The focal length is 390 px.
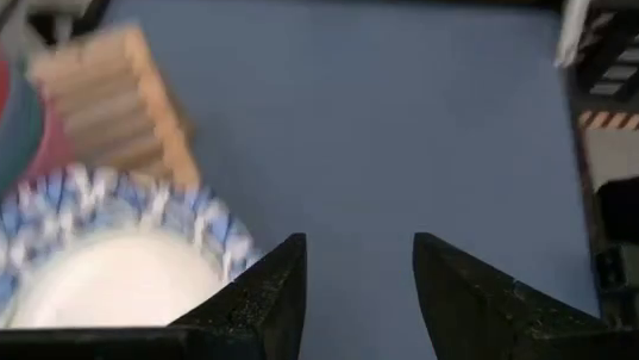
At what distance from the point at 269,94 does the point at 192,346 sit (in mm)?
539

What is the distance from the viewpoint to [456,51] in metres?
0.597

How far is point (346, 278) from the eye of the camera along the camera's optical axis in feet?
1.405

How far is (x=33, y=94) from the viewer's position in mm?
230

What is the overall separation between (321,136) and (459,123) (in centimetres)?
19.2

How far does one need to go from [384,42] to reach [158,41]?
1.172 feet

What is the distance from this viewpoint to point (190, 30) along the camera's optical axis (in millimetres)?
618

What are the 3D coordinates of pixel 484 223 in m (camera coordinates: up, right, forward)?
(-0.052, 0.198, 0.457)

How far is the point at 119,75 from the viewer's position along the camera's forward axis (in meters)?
0.373

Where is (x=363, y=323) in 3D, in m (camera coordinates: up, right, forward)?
(-0.153, 0.047, 0.408)

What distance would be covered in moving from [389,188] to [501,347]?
0.422 metres

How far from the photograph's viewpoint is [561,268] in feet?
1.405

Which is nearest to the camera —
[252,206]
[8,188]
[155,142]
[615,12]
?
[8,188]

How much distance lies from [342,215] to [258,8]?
15.39 inches

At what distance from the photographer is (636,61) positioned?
2.349 ft

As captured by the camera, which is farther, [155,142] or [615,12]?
[615,12]

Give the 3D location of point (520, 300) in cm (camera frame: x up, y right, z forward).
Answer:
(-2.1, 3.5, 6.6)

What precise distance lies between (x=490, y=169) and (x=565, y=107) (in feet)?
0.541

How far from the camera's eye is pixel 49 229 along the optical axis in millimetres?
209

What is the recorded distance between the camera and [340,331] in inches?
15.95

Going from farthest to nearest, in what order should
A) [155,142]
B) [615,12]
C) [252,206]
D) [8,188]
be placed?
[615,12], [252,206], [155,142], [8,188]

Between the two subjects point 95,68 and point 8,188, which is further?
point 95,68

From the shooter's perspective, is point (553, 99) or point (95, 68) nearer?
point (95, 68)
